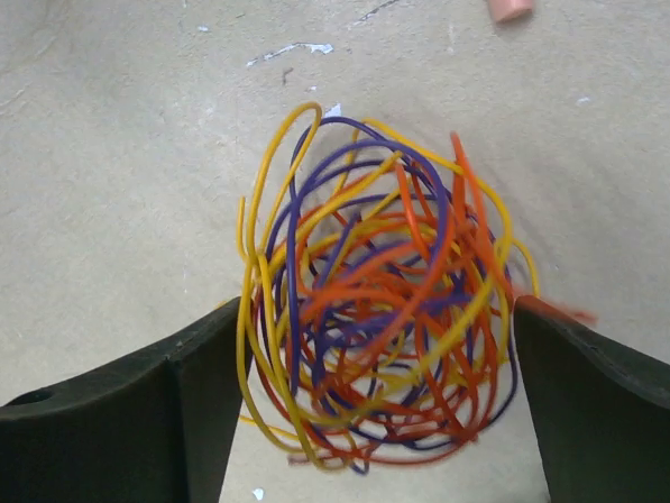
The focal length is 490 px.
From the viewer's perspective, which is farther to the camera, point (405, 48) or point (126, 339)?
point (126, 339)

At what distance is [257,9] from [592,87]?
0.368ft

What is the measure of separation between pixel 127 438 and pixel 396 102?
126 mm

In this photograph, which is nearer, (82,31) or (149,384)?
(149,384)

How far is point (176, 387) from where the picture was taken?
0.10 meters

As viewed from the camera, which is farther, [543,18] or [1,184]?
[1,184]

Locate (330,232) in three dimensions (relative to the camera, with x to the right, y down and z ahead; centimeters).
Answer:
(-0.1, -0.6, 17.0)

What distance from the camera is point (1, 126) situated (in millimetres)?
202

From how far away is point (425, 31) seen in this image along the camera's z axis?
155 mm

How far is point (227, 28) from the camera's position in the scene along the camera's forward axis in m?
0.17

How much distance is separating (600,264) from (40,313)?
226 mm

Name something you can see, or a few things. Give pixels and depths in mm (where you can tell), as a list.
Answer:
- cables (381, 303)
- worktop (71, 145): 197 mm

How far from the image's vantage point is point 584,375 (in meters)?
0.09

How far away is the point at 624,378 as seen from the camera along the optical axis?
0.08 meters

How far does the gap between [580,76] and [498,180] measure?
0.133 feet

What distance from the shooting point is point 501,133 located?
0.512 feet

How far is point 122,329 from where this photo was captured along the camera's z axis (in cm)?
21.3

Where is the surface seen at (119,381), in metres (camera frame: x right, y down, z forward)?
(-0.036, 0.022, 0.087)
